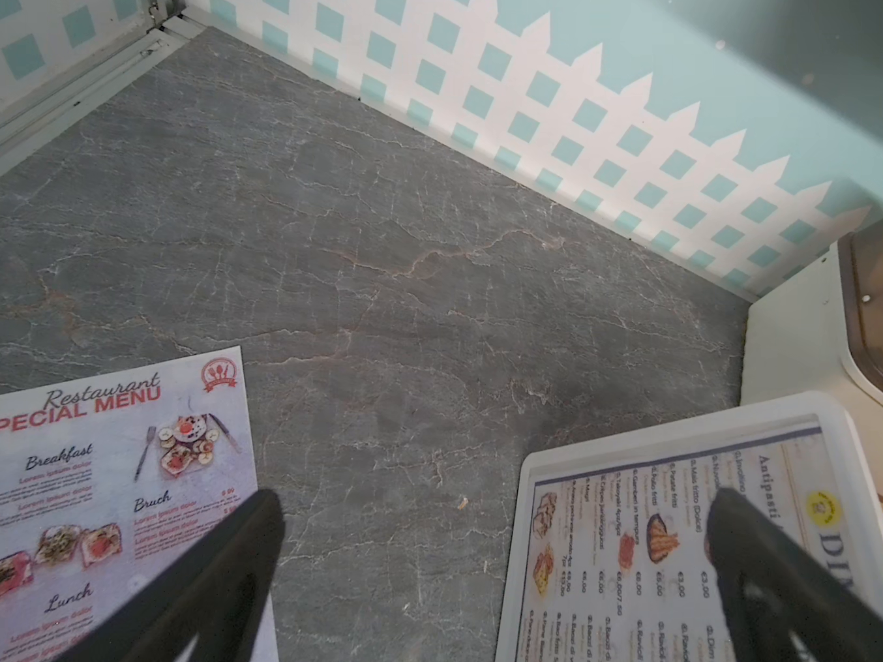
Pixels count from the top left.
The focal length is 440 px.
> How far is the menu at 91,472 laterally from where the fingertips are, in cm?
22.7 centimetres left
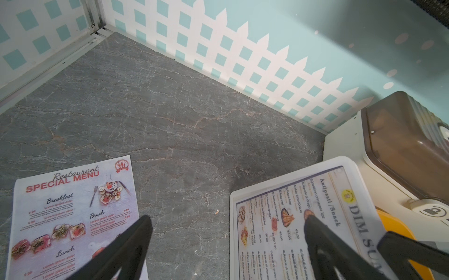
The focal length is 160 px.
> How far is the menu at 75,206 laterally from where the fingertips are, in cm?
22.3 centimetres left
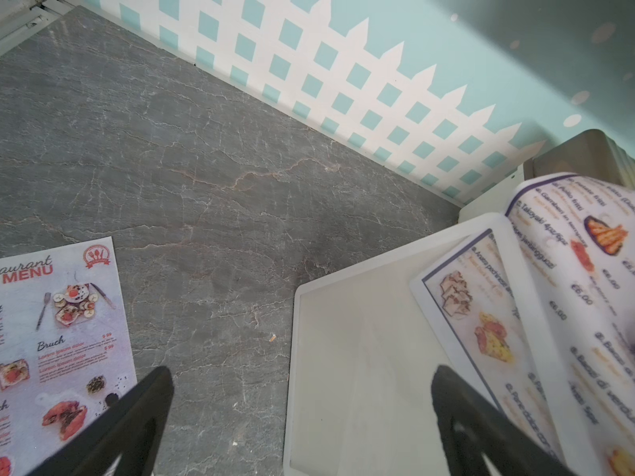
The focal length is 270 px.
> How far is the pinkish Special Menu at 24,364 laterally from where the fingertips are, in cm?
21.4 centimetres left
